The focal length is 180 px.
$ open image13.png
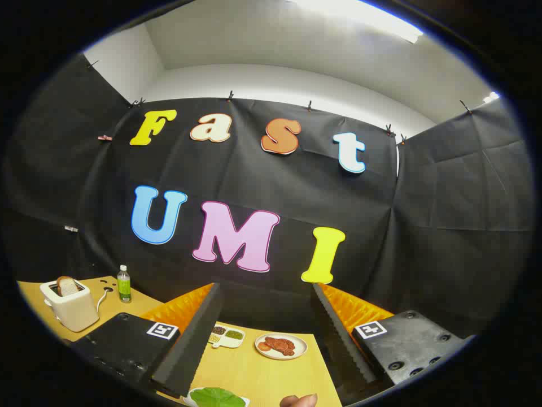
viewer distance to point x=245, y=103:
993 mm
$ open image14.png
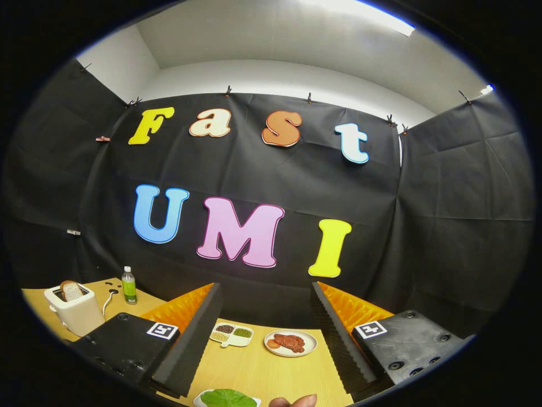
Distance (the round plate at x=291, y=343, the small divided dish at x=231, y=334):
220 mm
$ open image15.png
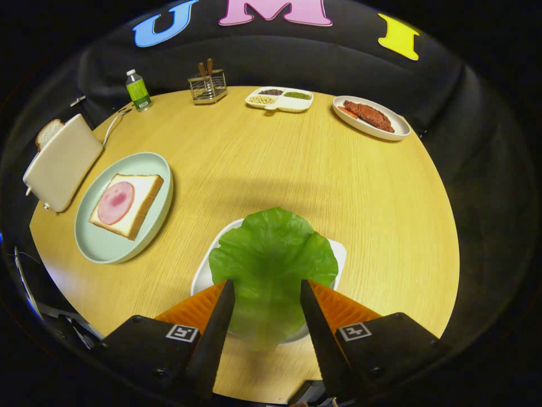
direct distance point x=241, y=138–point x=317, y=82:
411 mm
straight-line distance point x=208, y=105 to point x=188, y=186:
318 mm
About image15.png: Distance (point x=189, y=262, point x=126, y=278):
109 mm
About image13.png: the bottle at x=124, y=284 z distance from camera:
541 mm
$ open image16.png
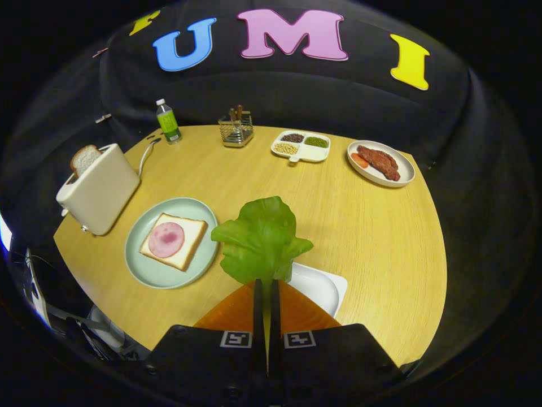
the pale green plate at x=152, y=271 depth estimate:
261 mm
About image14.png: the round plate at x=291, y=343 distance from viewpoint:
472 mm
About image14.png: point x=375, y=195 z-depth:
870 mm
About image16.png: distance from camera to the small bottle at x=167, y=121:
541 mm
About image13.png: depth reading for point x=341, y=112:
1087 mm
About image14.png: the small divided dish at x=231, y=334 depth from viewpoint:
503 mm
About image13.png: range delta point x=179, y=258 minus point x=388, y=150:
-226 mm
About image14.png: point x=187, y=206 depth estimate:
813 mm
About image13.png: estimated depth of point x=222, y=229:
802 mm
